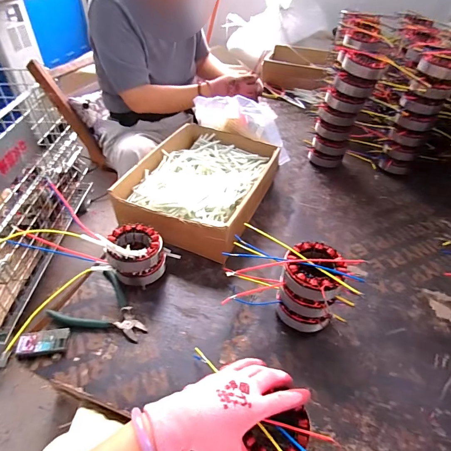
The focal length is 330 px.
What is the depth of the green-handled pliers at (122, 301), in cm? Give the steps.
Opposite edges: (50, 317), (114, 272)
Physical size across the view ≈ 12.4 cm
Size in the image = √((114 − 50)² + (317 − 272)²) = 78 px
Distance = focal length × physical size / size in the image = 330 × 12.4 / 78 = 52.5 cm
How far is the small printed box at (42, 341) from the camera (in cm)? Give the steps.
Opposite edges: (16, 346), (68, 339)
Physical size across the view ≈ 7.6 cm
Size in the image = √((68 − 16)² + (346 − 339)²) = 52 px
Distance = focal length × physical size / size in the image = 330 × 7.6 / 52 = 48.2 cm
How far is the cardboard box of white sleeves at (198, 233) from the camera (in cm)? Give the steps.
Opposite edges: (127, 172), (250, 221)
Physical size across the view ≈ 28.4 cm
Size in the image = √((250 − 127)² + (221 − 172)²) = 132 px
Distance = focal length × physical size / size in the image = 330 × 28.4 / 132 = 71.0 cm
